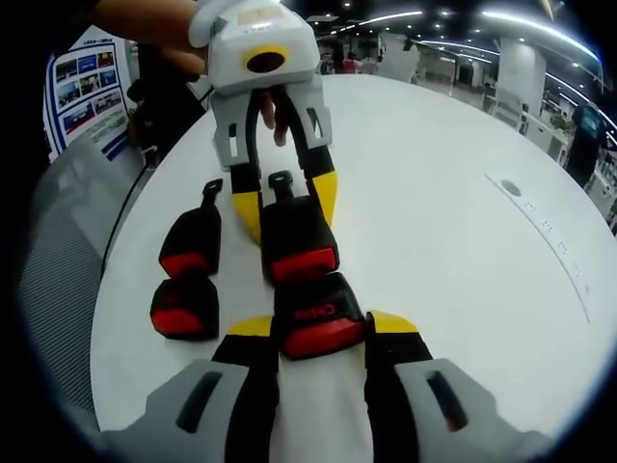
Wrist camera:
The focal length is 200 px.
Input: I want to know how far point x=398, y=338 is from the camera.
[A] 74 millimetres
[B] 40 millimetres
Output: A
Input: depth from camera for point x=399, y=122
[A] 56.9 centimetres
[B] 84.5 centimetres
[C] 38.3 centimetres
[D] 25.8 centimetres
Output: C
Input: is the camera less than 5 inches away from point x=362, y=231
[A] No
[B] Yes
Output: A
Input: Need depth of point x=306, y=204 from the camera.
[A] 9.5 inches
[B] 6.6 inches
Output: B
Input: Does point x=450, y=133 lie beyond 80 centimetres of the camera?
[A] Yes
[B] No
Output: B
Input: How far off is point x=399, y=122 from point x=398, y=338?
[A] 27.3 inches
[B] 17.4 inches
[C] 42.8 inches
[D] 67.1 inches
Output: B
